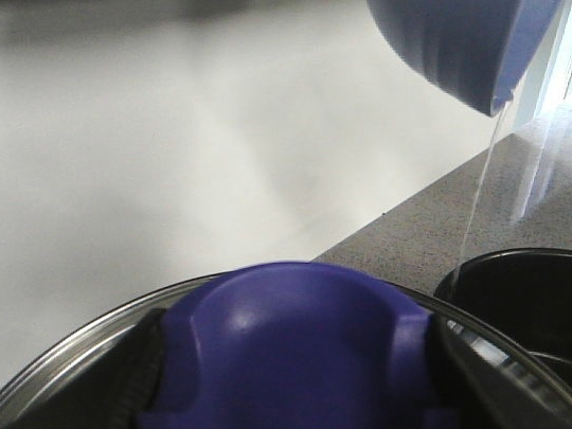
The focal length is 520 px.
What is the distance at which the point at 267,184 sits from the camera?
1.446 ft

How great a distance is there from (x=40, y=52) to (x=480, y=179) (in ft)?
1.882

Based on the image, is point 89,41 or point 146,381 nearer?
point 146,381

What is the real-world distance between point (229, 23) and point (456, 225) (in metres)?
0.372

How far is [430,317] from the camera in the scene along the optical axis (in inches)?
4.01

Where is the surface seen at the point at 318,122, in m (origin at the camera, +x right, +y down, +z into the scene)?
(0.028, -0.081, 0.455)

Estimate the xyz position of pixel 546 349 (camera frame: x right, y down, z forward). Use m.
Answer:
(0.185, 0.095, 0.373)

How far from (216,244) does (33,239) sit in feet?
0.477

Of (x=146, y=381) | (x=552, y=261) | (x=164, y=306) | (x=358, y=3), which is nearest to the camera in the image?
(x=146, y=381)

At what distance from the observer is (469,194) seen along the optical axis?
25.96 inches

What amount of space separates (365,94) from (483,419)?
44.0 cm

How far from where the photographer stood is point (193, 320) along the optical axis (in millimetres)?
96

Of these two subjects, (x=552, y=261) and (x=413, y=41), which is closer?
(x=413, y=41)

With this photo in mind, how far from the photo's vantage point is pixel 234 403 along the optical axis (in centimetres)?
9.2

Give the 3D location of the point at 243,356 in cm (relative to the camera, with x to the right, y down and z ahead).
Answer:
(-0.8, 2.6, 9.7)

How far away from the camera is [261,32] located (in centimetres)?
36.8

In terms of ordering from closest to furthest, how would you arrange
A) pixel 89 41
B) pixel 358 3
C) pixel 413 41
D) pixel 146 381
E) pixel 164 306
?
pixel 146 381 < pixel 164 306 < pixel 413 41 < pixel 89 41 < pixel 358 3

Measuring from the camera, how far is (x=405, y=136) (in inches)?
22.70

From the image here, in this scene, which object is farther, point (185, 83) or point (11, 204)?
point (185, 83)

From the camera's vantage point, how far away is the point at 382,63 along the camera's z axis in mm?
489

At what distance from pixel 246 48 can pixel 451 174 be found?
42.7 cm

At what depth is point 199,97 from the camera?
35.3 centimetres

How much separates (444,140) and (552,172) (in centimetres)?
18.2
